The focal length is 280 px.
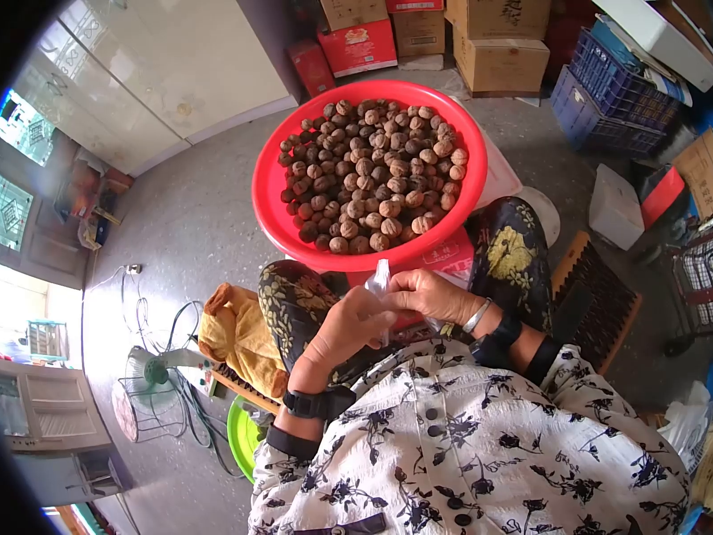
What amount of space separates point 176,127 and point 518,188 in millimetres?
1961

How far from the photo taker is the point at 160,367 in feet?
2.513

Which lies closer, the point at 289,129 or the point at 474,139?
the point at 474,139

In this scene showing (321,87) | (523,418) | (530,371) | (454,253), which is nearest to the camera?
(523,418)

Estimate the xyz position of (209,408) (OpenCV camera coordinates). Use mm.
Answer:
(-685, 627, 999)

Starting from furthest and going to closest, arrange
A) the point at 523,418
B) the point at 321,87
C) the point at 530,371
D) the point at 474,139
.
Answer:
the point at 321,87, the point at 474,139, the point at 530,371, the point at 523,418

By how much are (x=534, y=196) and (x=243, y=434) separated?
1242 mm

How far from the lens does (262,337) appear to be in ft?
1.915

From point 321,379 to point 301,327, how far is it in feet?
0.461

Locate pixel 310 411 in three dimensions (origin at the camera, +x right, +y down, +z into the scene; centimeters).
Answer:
(-6.6, 19.1, 32.9)

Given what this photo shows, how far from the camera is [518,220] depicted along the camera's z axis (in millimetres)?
408

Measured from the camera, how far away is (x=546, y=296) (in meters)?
0.378

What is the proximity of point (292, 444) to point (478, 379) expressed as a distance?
259mm

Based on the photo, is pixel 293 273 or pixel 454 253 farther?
pixel 454 253

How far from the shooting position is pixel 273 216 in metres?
0.545

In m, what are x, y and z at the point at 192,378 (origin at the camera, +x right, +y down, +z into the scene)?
(-0.752, 0.484, 1.005)

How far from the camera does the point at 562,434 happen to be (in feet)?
0.569

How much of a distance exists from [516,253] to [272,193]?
0.503m

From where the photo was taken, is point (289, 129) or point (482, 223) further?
point (289, 129)

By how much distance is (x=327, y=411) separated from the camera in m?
0.342

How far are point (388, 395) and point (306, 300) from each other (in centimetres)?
23.8

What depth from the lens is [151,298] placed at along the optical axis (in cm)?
125.7

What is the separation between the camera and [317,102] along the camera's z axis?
0.609 m
